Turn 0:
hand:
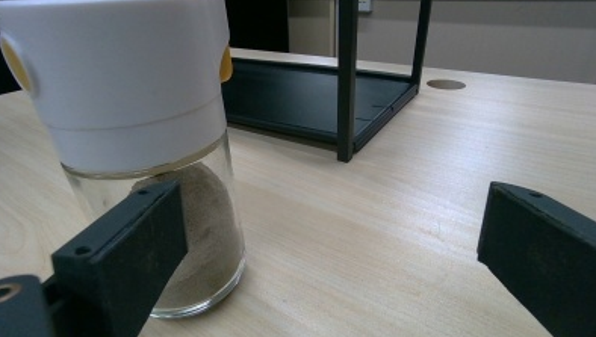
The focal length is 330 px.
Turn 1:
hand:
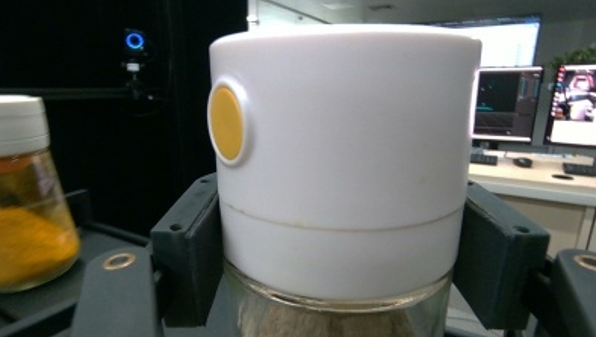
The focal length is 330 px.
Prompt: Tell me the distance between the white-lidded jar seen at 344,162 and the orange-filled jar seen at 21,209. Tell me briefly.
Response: Best guess: 22.9 centimetres.

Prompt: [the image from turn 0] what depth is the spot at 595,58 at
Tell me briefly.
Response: Around 109.3 centimetres.

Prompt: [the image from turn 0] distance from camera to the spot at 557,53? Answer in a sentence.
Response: Its depth is about 115.0 centimetres.

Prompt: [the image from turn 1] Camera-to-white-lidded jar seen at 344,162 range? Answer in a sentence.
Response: I'd say 5.6 centimetres.

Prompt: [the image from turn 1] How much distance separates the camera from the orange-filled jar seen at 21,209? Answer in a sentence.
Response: It's about 20.0 centimetres away.

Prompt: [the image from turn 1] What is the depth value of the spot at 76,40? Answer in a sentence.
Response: It's about 101.1 centimetres away.

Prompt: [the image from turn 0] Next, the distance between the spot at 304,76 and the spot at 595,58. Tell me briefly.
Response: About 121.0 centimetres.

